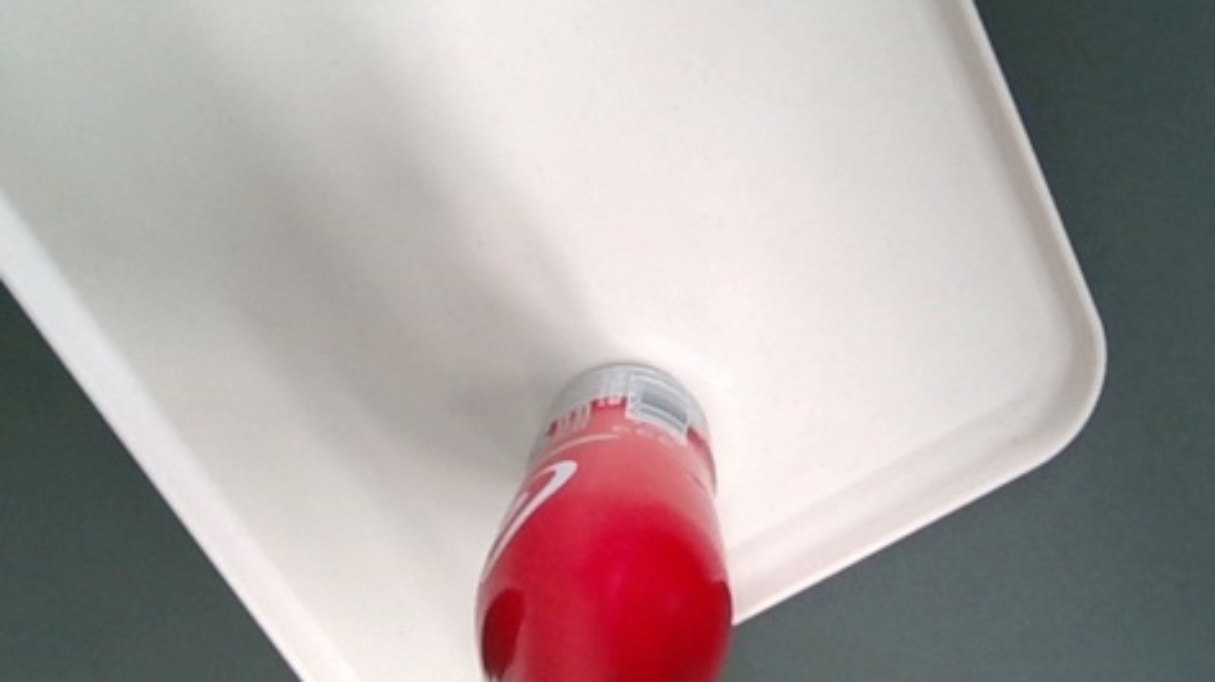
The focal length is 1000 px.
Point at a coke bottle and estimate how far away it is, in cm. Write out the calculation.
Position in the image: (598, 595)
Endpoints: (485, 669), (714, 677)
Apparent size = √((714 − 485)² + (677 − 669)²) = 229 px
Actual size ≈ 3.9 cm
Depth = focal length × actual size ÷ apparent size = 1000 × 3.9 ÷ 229 = 17.0 cm
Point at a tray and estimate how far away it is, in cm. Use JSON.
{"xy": [438, 171], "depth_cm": 27.5}
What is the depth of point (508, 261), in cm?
28.4
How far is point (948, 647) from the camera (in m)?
0.340
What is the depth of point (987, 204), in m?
0.293
